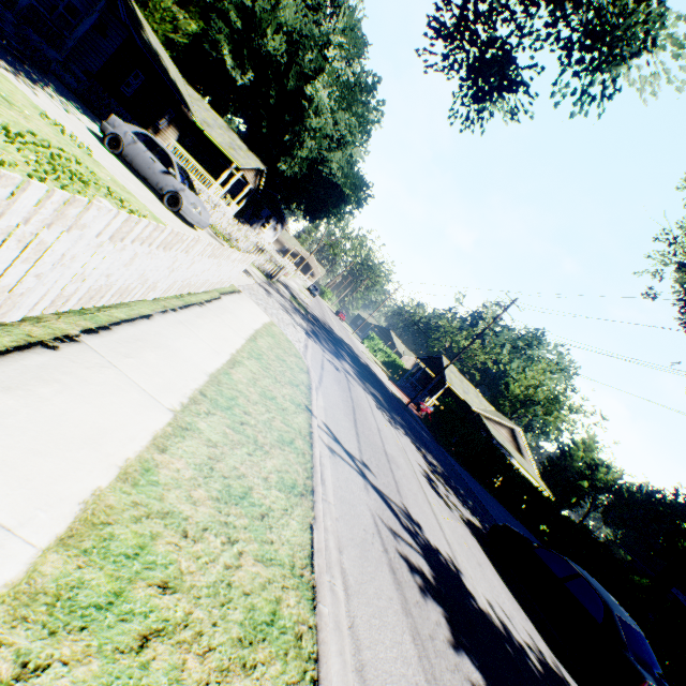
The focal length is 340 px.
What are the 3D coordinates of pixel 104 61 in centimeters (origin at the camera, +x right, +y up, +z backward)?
(-1311, 1547, -1886)

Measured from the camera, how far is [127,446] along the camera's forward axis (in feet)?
8.76

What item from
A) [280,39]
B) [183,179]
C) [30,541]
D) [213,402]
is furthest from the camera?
[280,39]

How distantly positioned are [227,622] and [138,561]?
0.69 metres

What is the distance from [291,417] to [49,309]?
3.62 metres

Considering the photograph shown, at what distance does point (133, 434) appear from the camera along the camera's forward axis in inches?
111

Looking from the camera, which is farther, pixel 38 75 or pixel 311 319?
pixel 311 319

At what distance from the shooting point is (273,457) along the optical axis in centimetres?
432

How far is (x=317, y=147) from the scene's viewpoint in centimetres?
3238

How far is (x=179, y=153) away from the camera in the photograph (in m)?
31.3

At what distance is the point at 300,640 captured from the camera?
98.8 inches

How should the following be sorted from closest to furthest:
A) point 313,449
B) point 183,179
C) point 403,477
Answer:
1. point 313,449
2. point 403,477
3. point 183,179

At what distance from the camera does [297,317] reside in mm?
17781

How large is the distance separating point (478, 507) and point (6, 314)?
17.0 meters

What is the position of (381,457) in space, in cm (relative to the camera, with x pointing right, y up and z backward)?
(100, -299, -899)

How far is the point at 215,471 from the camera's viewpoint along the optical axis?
10.7 feet

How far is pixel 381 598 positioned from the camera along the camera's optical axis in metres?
3.95

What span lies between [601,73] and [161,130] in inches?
1122

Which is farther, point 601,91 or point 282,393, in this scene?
point 601,91

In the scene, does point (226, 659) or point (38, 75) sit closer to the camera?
point (226, 659)

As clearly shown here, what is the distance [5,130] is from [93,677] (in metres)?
8.72

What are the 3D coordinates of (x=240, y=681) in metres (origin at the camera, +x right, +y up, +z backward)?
(-0.59, -1.95, -1.98)

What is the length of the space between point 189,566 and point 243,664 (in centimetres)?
65
